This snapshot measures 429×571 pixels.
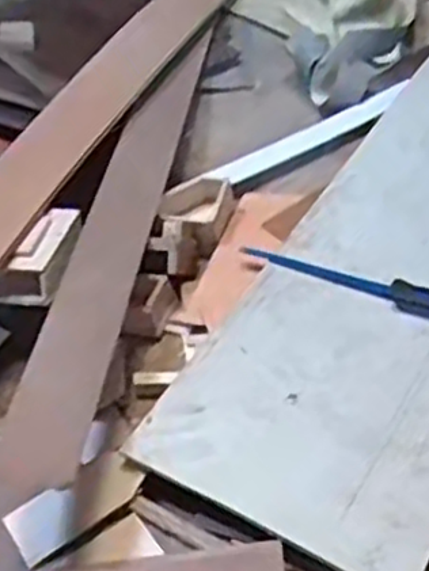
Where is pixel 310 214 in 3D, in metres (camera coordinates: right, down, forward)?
(0.096, -0.070, 0.836)

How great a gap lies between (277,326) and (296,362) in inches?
1.75

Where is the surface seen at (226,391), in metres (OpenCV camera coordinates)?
(0.010, 0.090, 0.703)

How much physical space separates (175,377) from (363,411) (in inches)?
6.77

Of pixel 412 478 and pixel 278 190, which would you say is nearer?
pixel 412 478

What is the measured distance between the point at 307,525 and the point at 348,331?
197 mm

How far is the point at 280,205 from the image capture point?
870 millimetres

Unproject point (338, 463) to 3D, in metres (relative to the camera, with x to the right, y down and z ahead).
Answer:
(0.098, 0.141, 0.646)

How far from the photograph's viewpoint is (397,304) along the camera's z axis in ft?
2.459

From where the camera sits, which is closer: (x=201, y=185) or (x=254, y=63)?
(x=201, y=185)

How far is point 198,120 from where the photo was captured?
1040 mm

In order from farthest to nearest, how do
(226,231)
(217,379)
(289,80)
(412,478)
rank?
(289,80) > (226,231) > (217,379) > (412,478)

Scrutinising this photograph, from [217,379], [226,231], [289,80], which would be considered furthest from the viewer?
[289,80]

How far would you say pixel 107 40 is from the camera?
1105 mm

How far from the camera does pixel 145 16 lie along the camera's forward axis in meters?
1.116

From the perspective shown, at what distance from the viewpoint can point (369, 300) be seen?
0.757 metres

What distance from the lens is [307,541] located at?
0.604 m

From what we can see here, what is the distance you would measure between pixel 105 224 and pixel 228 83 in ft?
1.131

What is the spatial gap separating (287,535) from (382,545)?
0.235 feet

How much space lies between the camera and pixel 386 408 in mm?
674

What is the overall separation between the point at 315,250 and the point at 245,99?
0.311 m

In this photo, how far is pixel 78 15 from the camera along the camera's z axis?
1.157 meters

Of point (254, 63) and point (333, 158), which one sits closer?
point (333, 158)
